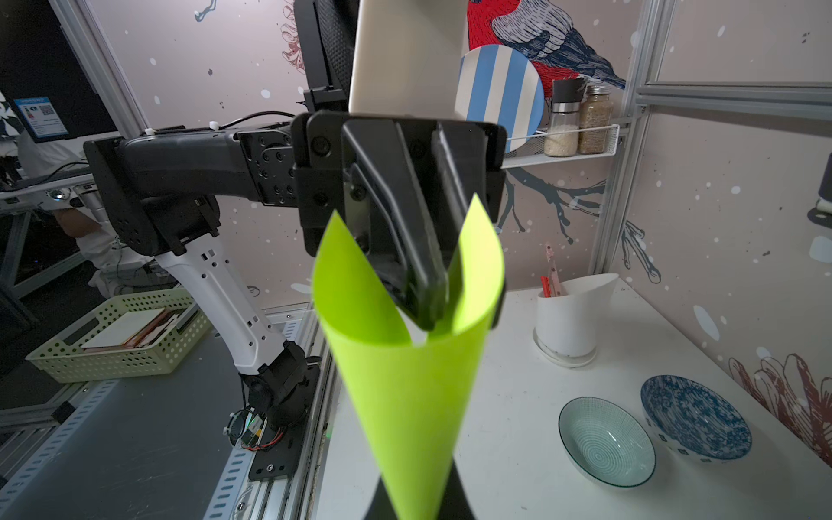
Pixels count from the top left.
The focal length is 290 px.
[request] what in-plane offset gets the end effector aligned with the paper @ (414,423) in the wrist cam view
Answer in a sentence.
[reply] Move the gripper 0.1 centimetres to the left and 4.7 centimetres up.
[request] Tell me how far into the scene the paper @ (414,423) sits, measured from the camera. Tell me briefly.
[reply] Roughly 4.5 centimetres.
